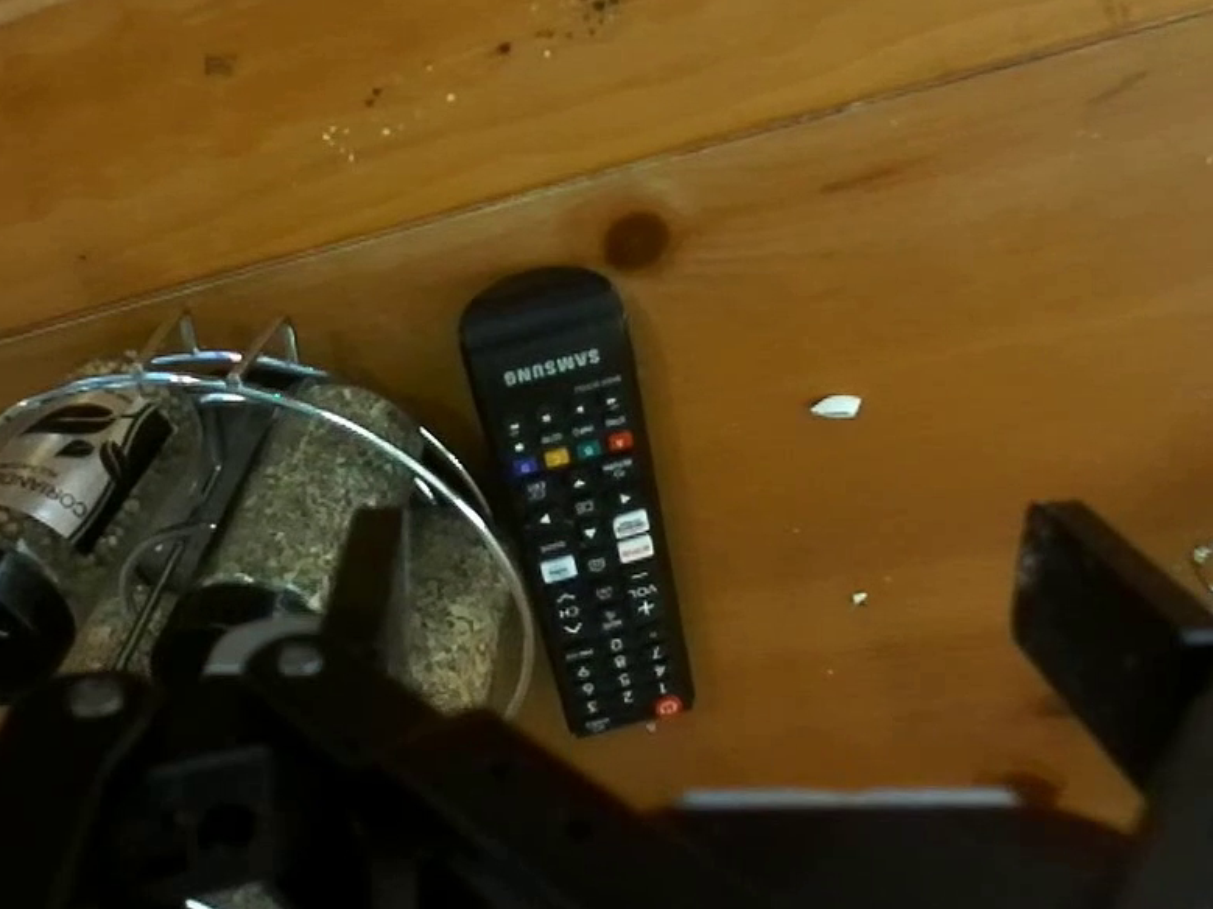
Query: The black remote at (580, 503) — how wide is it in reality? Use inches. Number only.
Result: 1.7
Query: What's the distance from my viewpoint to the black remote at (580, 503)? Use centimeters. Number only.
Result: 32.4
